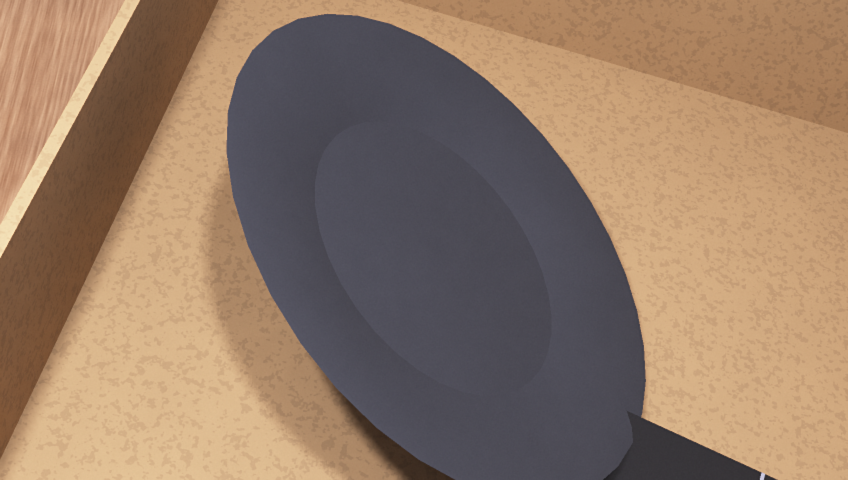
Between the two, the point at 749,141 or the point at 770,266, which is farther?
the point at 749,141

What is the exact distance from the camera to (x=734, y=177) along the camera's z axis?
0.717 meters

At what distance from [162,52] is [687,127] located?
294 millimetres

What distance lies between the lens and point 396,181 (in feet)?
1.890

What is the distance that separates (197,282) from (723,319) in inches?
9.92

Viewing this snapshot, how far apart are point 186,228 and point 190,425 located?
106mm

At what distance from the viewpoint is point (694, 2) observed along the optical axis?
0.718 meters

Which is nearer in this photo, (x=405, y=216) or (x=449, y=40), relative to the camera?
(x=405, y=216)

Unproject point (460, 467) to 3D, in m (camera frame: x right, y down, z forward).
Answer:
(0.013, 0.084, 0.495)

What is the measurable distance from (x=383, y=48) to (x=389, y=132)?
0.042 metres

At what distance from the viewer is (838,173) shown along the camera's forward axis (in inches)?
29.04

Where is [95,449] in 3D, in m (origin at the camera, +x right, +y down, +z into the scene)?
(-0.130, 0.083, 0.528)

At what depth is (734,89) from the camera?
75.5 cm

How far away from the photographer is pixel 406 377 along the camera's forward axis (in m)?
0.509

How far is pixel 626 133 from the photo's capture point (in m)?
0.721

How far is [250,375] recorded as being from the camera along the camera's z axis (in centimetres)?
56.7

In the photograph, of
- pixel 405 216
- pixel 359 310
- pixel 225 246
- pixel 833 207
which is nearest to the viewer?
pixel 359 310
